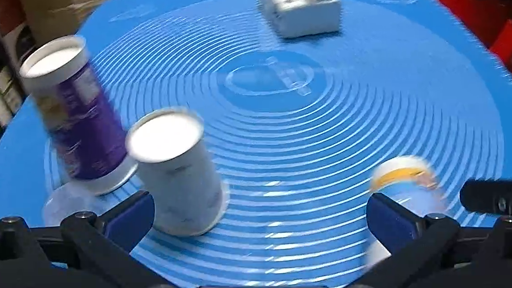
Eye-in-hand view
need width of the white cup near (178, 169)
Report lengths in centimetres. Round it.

5

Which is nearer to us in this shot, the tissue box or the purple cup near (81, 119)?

purple cup

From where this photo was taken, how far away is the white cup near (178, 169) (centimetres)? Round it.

20

